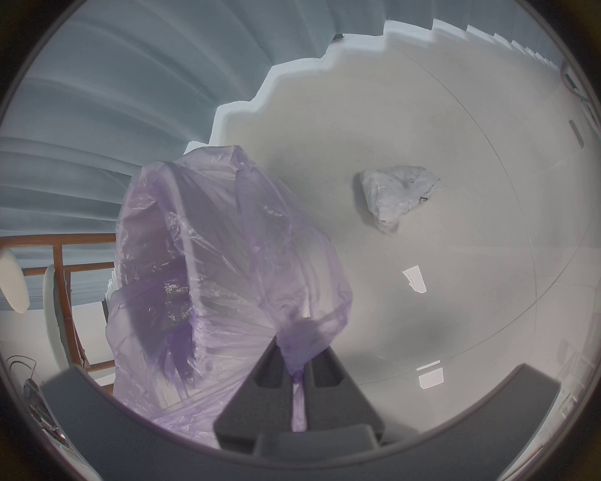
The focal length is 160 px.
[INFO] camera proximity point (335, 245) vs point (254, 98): Point (335, 245).
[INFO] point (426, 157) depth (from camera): 22 cm.
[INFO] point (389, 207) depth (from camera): 20 cm.
